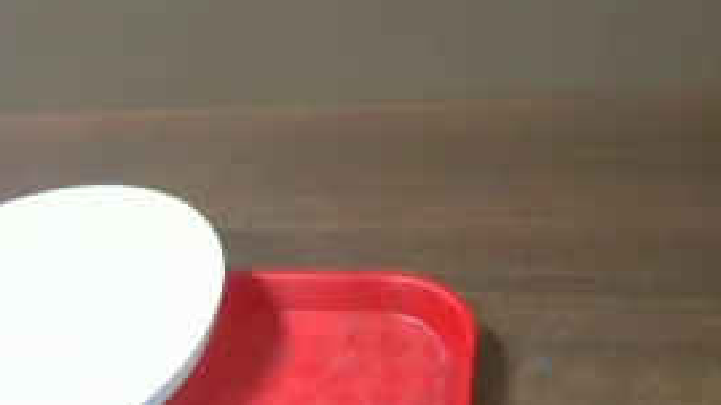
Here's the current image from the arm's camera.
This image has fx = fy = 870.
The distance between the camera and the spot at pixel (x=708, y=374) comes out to 0.357 metres.
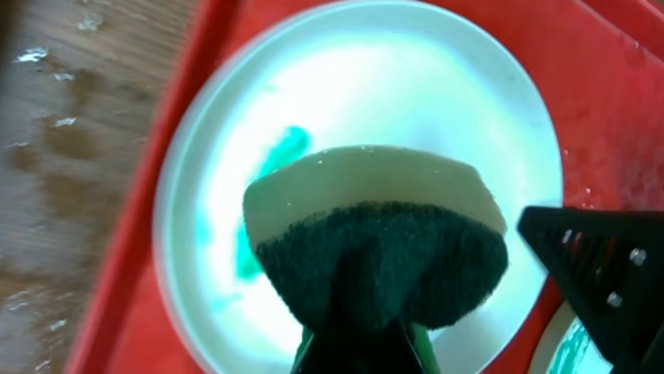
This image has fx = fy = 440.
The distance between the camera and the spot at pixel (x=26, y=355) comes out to 0.172 metres.
